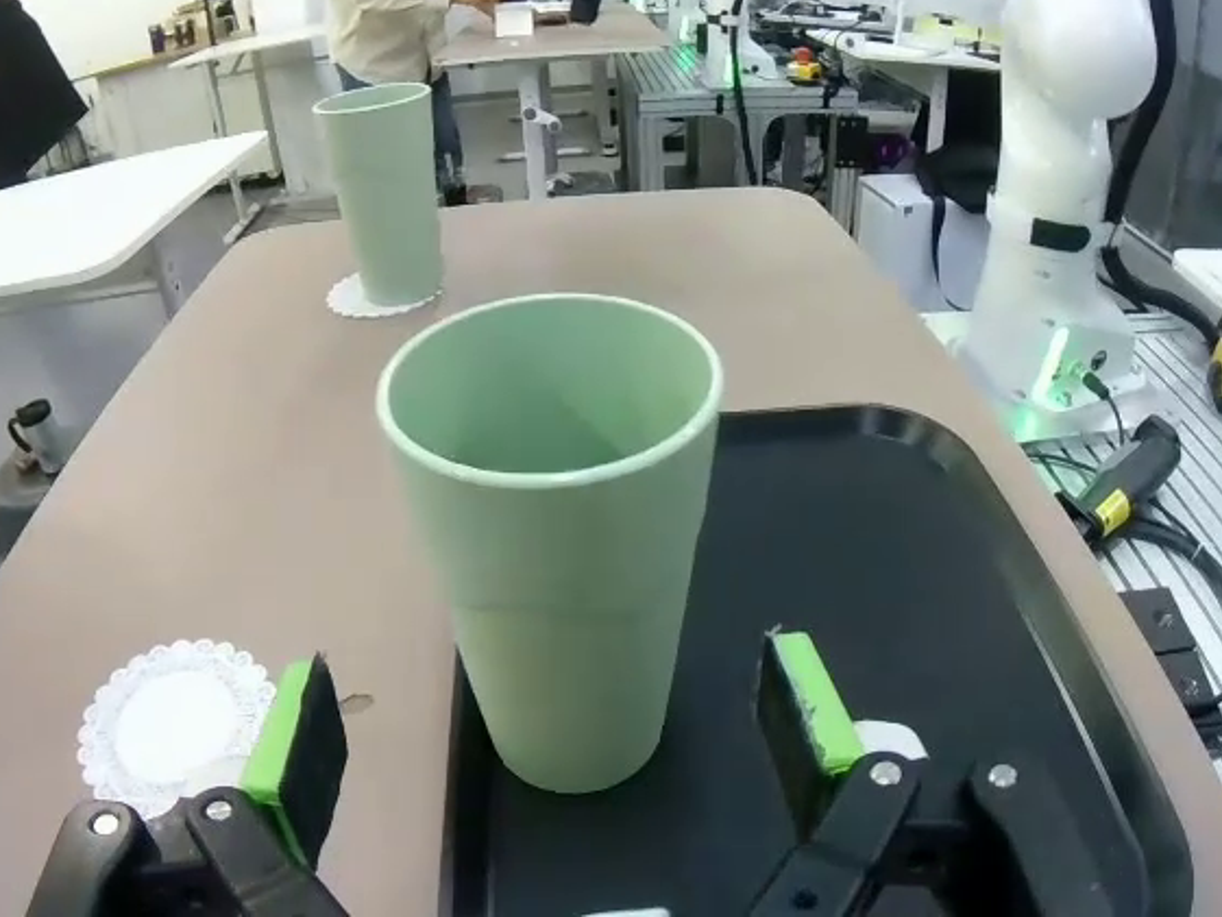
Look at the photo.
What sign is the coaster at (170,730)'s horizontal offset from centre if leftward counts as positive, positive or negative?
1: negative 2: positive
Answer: 2
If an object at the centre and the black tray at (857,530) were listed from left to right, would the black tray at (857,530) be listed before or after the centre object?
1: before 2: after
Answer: 2
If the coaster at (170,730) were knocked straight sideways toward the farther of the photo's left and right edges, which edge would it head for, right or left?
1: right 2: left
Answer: 1
